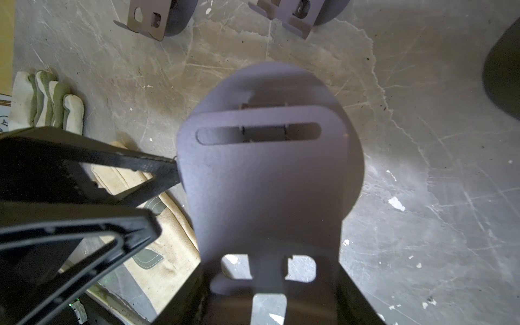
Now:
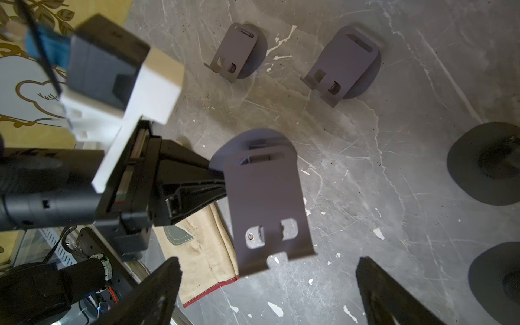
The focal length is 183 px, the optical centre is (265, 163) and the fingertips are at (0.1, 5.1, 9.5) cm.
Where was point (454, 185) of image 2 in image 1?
[497, 112]
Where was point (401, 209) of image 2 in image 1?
[423, 164]
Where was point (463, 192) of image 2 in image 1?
[512, 119]
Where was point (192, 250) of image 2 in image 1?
[166, 271]
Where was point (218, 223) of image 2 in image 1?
[188, 231]
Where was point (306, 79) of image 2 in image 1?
[258, 5]
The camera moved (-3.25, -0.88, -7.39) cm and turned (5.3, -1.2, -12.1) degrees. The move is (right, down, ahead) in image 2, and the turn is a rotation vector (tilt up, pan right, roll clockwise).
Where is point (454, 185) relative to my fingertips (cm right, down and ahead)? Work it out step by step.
Match in image 1: (497, 112)
Lens distortion: small
With the camera's turn undone = (497, 112) rotated by (-5.3, 1.2, 12.1) degrees = (509, 179)
Parallax in x = 509 - 454 = 55 px
Pixels from centre = 509 - 265 = 244 px
Depth = (focal length * move right - pixels from centre * move ahead) / parallax = (183 * (-3.25) - 244 * (-7.39)) / 55 = (-594.75 - (-1803.16)) / 55 = 1208.41 / 55 = 22.0 cm
Right of the camera: about 22.7 cm
Down from the camera: about 2.4 cm
From the fingertips = (right, down, depth) - fingertips = (22.7, 2.4, 22.0) - (0.1, 5.1, 9.5) = (22.6, -2.7, 12.5) cm
Is that point where the fingertips would close? no
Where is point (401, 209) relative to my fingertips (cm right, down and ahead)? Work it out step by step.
Match in image 1: (423, 164)
Lens distortion: small
With the camera's turn undone = (423, 164) rotated by (-5.3, 1.2, 12.1) degrees = (426, 216)
Parallax in x = 426 - 401 = 25 px
Pixels from centre = 426 - 265 = 161 px
Depth = (focal length * move right - pixels from centre * move ahead) / parallax = (183 * (-3.25) - 161 * (-7.39)) / 25 = (-594.75 - (-1189.79)) / 25 = 595.04 / 25 = 23.8 cm
Right of the camera: about 17.6 cm
Down from the camera: about 5.6 cm
From the fingertips = (right, down, depth) - fingertips = (17.6, 5.6, 23.8) - (0.1, 5.1, 9.5) = (17.5, 0.5, 14.3) cm
Is that point where the fingertips would close? no
